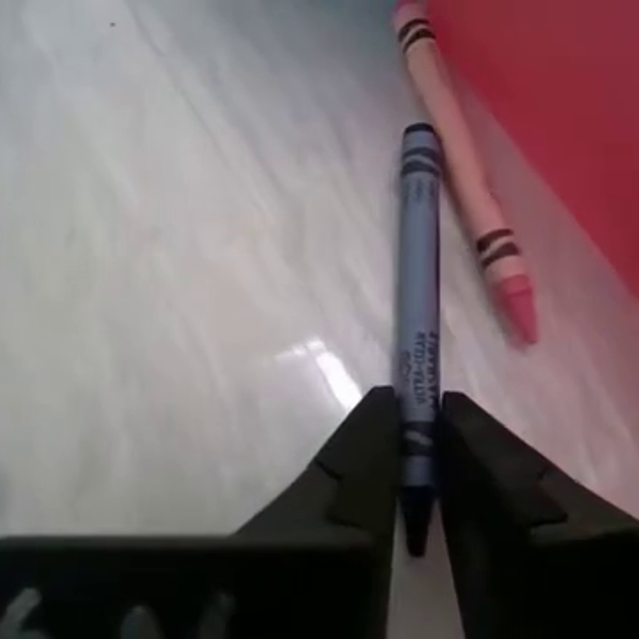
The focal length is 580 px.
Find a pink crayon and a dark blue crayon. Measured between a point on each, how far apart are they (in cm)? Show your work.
Pink crayon: pixel (464, 196), depth: about 11.2 cm
Dark blue crayon: pixel (414, 267), depth: about 10.5 cm
Offset across the image: about 1.8 cm
Depth offset = 11.2 - 10.5 = 0.7 cm
Distance = sqrt(offset across the image^2 + depth offset^2) = sqrt(1.8^2 + 0.7^2) = 1.9 cm
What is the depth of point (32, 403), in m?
0.10
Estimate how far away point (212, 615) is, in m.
0.04
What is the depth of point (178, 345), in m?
0.11
